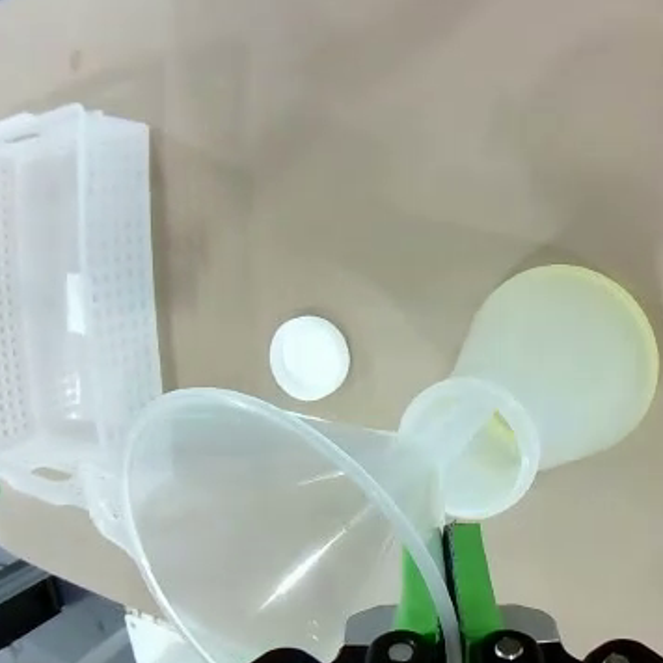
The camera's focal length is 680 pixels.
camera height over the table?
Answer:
14.2 in
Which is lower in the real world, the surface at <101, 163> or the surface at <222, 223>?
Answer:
the surface at <222, 223>
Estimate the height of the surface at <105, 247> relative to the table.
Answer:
2.0 in
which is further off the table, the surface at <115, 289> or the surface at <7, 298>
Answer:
the surface at <115, 289>
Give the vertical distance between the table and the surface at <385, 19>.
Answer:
0.0 in
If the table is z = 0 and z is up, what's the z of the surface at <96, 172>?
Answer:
2.4 in
